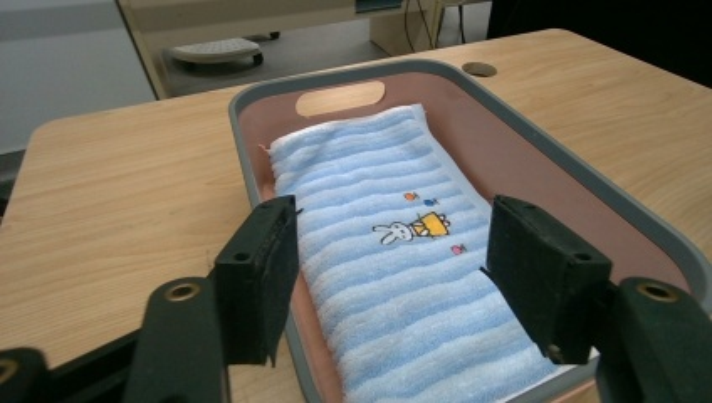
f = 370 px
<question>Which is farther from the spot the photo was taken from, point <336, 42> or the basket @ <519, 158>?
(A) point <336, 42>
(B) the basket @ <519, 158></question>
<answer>A</answer>
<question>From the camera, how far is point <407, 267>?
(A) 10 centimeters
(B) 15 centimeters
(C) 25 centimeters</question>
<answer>C</answer>
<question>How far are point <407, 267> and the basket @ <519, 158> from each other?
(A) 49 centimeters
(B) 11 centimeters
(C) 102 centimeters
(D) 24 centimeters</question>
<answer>B</answer>
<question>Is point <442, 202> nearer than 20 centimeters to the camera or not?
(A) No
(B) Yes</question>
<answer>A</answer>
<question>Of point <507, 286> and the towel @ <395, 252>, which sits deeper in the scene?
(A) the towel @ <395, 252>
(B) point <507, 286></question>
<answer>A</answer>
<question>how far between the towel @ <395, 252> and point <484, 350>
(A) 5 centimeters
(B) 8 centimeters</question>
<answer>B</answer>
